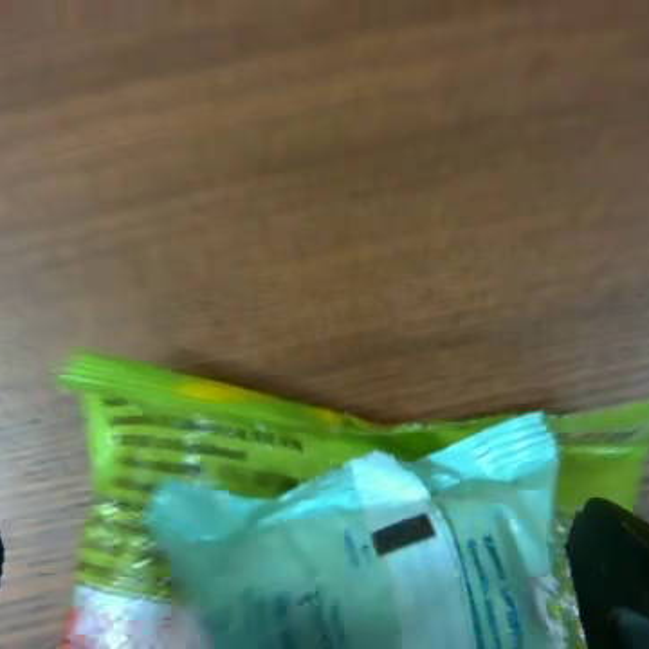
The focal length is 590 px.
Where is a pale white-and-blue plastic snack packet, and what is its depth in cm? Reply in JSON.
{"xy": [392, 557], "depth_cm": 11.1}
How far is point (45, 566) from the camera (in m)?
0.159
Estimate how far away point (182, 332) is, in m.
0.169
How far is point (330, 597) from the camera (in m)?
0.110
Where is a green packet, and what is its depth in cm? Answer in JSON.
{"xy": [181, 426], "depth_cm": 13.7}
